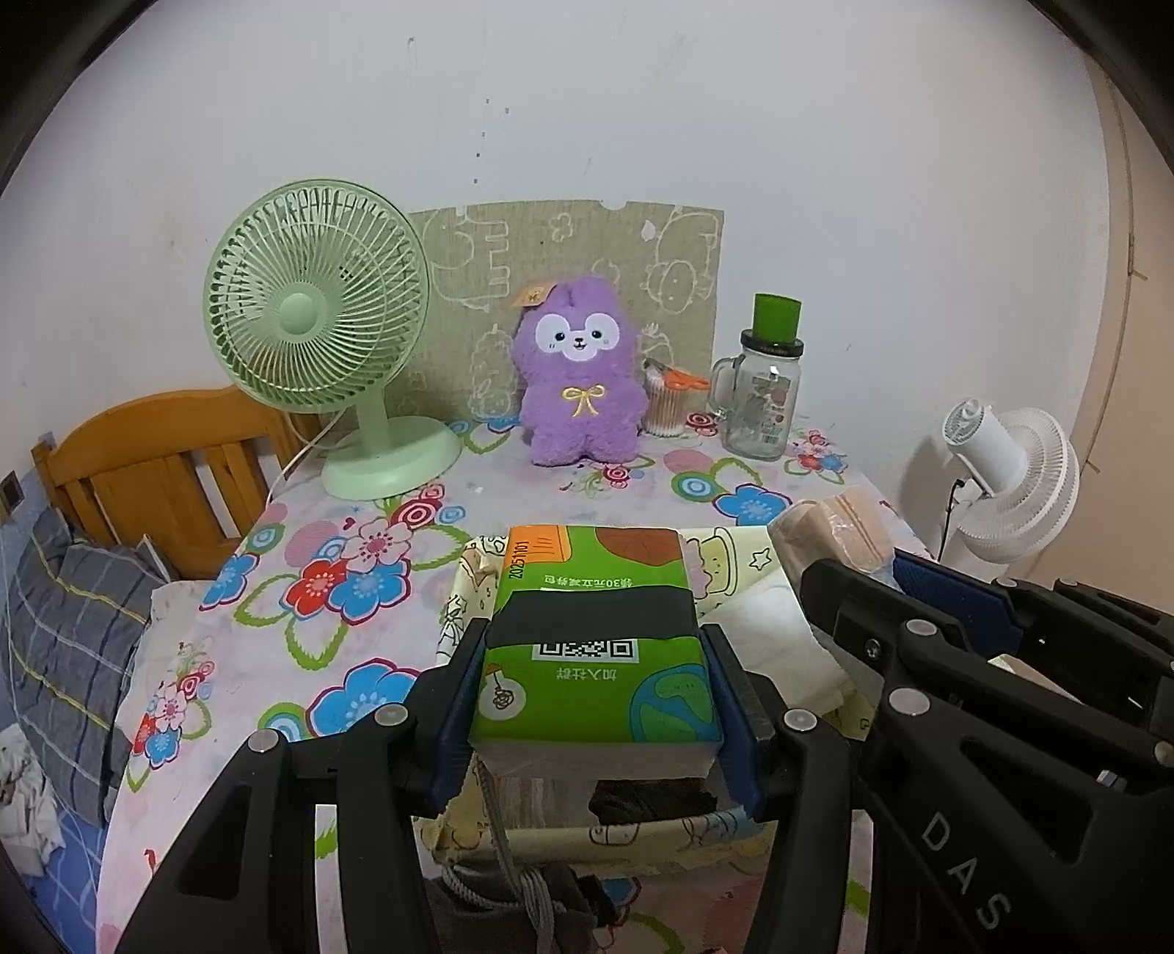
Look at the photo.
**Question:** Turn the image a quarter turn anticlockwise: which of the green tissue pack or the purple plush is then nearer the right-hand edge?
**Answer:** The green tissue pack

**Question:** Cropping away the upper part of the picture bit by bit, which of the purple plush or the green tissue pack is the last to remain?
**Answer:** The green tissue pack

**Question:** Which fits the blank to make this false, farther from or closer to: 'the purple plush is ___ the camera than the green tissue pack'?
**Answer:** Closer to

**Question:** Would an on-camera flash light the purple plush more strongly than the green tissue pack?
**Answer:** No

